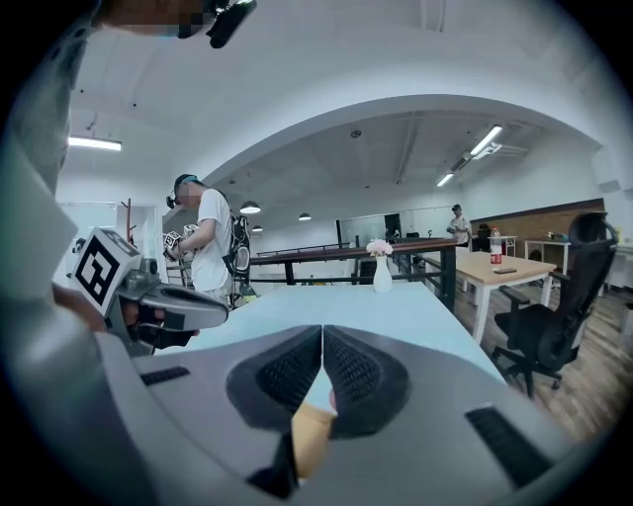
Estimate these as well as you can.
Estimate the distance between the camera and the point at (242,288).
94.5 cm
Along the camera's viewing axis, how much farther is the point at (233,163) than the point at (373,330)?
100.2 cm
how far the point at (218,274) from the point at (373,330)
88.2 cm
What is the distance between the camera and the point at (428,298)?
58.4 cm
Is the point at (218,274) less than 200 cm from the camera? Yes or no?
yes
